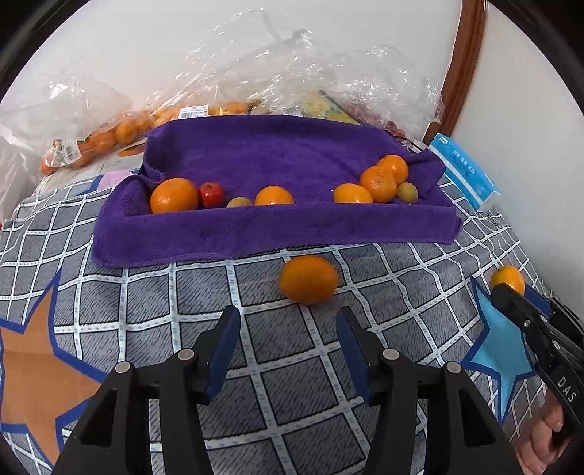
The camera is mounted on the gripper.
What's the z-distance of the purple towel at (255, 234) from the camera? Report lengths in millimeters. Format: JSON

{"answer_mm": 153}

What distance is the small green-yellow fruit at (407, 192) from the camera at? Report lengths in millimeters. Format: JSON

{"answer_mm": 227}

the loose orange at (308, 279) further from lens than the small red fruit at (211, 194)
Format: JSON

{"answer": false}

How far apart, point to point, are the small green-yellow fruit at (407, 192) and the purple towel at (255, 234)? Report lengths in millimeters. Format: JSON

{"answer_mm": 186}

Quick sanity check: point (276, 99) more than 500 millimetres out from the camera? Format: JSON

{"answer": false}

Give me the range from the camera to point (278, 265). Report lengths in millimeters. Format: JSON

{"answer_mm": 162}

